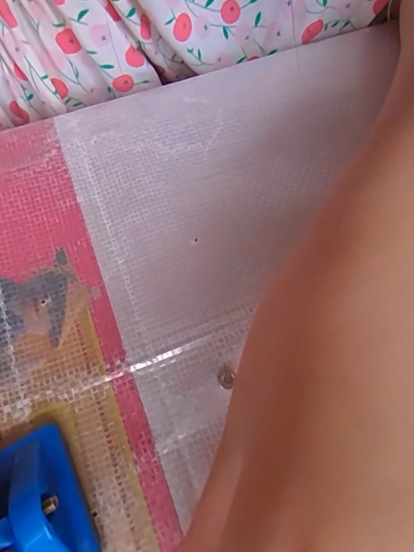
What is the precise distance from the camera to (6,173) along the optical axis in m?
0.17

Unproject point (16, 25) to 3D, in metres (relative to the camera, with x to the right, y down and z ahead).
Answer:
(-0.088, -0.116, 0.174)

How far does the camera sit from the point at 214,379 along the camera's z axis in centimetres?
14.0

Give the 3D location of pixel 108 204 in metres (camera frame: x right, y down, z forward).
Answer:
(-0.042, -0.031, 0.165)

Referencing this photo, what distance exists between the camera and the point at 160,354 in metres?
0.14

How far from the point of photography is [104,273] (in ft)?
0.51

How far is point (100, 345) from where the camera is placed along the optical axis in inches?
5.77

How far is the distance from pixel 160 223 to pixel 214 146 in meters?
0.05

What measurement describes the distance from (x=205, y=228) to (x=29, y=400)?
0.289 feet

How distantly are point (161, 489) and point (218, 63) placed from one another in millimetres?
221

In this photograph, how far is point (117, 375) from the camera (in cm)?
14.2

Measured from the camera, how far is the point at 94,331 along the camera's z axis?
149 mm

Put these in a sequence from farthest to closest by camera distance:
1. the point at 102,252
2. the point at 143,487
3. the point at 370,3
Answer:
the point at 370,3 → the point at 102,252 → the point at 143,487

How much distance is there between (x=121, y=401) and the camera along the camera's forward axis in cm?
14.1

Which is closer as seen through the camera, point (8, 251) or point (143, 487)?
point (143, 487)

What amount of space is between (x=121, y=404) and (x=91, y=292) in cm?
4.4

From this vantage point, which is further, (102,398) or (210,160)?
(210,160)

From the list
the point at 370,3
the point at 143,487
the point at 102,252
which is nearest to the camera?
the point at 143,487

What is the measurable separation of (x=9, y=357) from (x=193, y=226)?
0.270 feet

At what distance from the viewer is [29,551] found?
0.11 m

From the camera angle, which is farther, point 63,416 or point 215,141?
point 215,141

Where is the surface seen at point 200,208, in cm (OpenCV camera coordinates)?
(-0.2, -2.9, 16.1)

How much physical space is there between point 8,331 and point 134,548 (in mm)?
84
